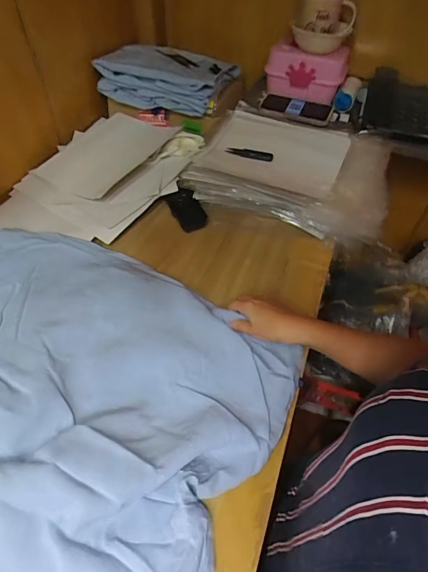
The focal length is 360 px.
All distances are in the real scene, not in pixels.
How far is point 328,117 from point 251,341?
590 mm

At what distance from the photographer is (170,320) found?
1.689 ft

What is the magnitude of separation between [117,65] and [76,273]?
0.510 metres

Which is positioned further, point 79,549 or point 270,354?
point 270,354

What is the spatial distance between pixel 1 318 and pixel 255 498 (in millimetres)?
417

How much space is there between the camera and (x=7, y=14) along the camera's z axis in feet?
1.938

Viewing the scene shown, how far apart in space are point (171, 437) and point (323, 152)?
59.7 cm

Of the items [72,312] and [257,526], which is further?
[72,312]

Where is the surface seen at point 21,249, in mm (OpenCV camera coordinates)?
(-317, -59, 599)

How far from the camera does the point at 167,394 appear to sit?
18.12 inches

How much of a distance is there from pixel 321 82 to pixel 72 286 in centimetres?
69.4

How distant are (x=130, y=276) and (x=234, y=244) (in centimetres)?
20.1

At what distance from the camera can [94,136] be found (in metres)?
0.840

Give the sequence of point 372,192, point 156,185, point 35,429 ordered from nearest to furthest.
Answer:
point 35,429, point 372,192, point 156,185

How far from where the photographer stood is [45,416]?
0.427 m

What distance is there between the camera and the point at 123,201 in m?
0.679

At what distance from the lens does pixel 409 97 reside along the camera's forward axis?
2.595 ft

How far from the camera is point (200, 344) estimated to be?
49.2cm

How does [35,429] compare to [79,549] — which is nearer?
[79,549]

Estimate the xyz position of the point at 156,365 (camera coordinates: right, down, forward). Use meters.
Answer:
(-0.075, 0.104, 0.479)

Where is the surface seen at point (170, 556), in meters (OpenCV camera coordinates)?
(-0.042, 0.260, 0.351)

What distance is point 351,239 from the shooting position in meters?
0.642

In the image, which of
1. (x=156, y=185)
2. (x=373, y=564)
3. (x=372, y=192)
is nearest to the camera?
(x=373, y=564)
